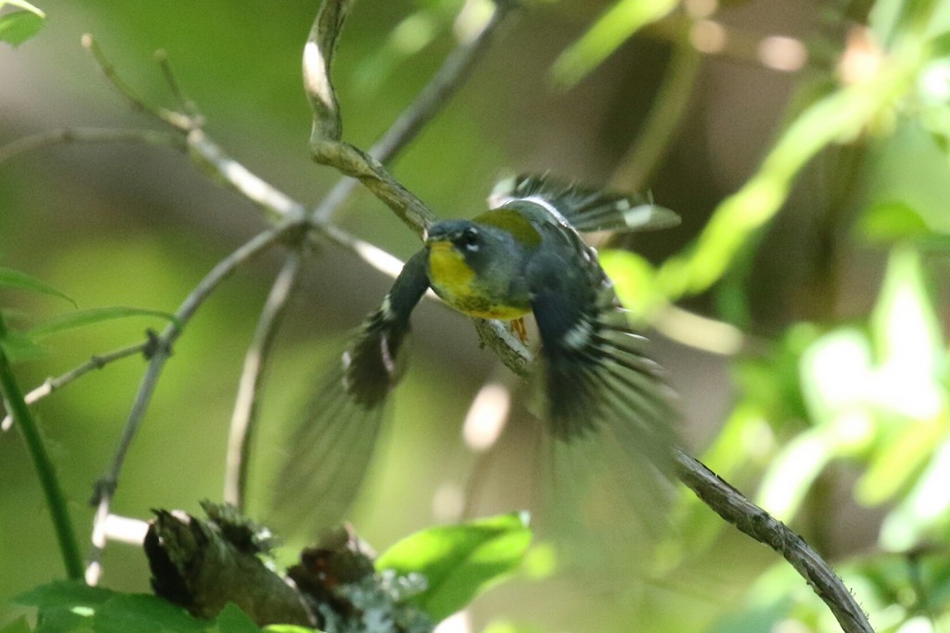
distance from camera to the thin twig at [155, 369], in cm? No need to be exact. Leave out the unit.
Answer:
36
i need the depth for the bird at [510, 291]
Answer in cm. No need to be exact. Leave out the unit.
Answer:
35
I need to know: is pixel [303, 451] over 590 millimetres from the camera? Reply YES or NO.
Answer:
NO.
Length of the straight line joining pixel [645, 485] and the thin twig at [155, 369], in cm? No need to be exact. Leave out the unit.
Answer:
11
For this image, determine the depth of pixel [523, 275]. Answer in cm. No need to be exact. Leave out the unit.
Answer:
35
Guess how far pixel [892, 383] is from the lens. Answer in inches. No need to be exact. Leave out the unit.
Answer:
18
